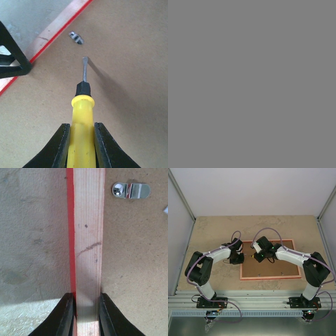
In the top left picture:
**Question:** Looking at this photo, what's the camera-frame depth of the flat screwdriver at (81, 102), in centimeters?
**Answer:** About 10.7 centimeters.

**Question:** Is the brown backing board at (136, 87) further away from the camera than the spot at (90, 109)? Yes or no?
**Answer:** Yes.

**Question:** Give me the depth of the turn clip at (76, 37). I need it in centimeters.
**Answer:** Looks like 16.9 centimeters.

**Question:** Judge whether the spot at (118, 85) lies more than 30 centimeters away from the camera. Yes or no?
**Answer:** No.

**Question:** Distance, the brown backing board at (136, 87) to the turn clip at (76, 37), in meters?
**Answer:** I'd say 0.093 meters.

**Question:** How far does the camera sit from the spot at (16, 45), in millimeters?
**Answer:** Approximately 124 millimeters.

